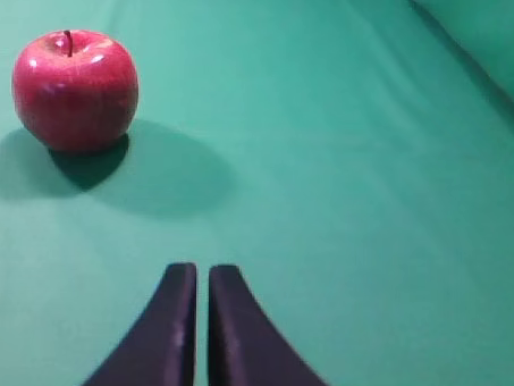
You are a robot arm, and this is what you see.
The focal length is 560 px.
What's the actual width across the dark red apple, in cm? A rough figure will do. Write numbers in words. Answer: eight centimetres
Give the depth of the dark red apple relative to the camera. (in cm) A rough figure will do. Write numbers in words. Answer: thirty-three centimetres
